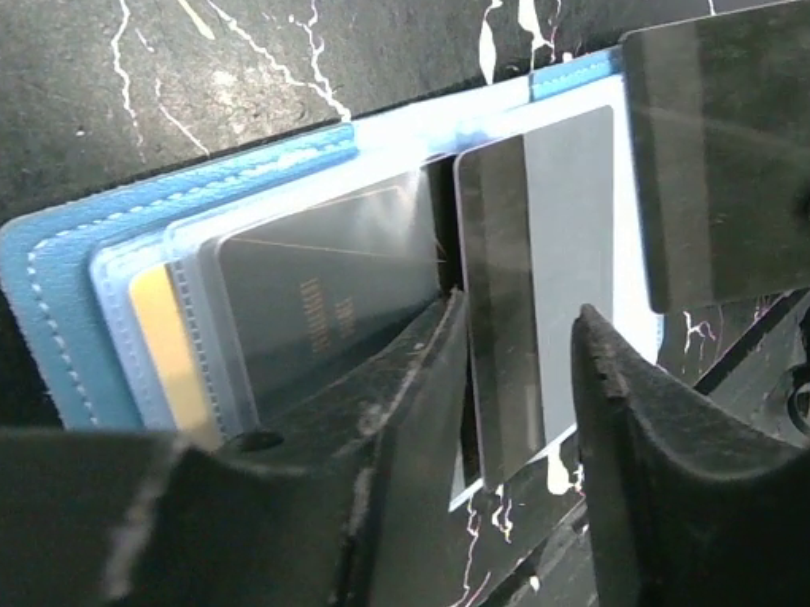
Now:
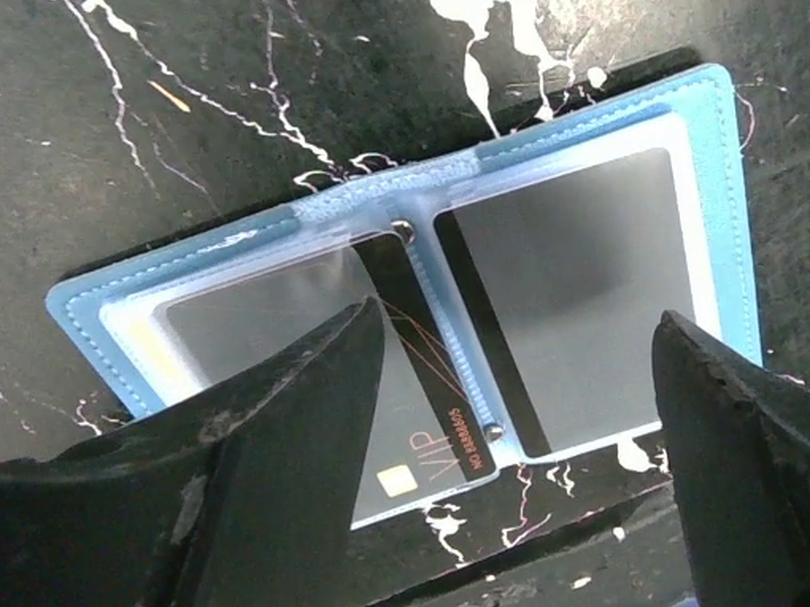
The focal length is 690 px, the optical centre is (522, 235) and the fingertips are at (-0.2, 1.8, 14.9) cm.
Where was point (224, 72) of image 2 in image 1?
out of view
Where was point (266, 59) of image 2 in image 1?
out of view
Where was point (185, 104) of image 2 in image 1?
[209, 28]
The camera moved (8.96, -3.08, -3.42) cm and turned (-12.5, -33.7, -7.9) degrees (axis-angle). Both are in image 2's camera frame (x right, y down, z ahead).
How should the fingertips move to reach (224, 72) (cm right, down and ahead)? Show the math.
Same point in image 1: out of view, so can't triangulate
Depth by eye ≈ 13.6 cm
Right of the camera = (x - centre x) * depth / focal length = (224 - 522) * 13.6 / 690 = -5.9 cm
Down from the camera = (y - centre y) * depth / focal length = (72 - 235) * 13.6 / 690 = -3.2 cm
Offset = (right, down, depth) - fingertips = (-5.9, -3.2, 13.6) - (-0.2, 1.8, 14.9) = (-5.7, -5.0, -1.3) cm
Is that point where the fingertips would close? no
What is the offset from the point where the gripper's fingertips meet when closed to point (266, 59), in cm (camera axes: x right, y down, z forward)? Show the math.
Same point in image 1: out of view, so can't triangulate
Depth by eye ≈ 13.7 cm
Right of the camera = (x - centre x) * depth / focal length = (266 - 522) * 13.7 / 690 = -5.1 cm
Down from the camera = (y - centre y) * depth / focal length = (59 - 235) * 13.7 / 690 = -3.5 cm
Offset = (right, down, depth) - fingertips = (-5.1, -3.5, 13.7) - (-0.2, 1.8, 14.9) = (-4.9, -5.3, -1.2) cm
Is that point where the fingertips would close? no
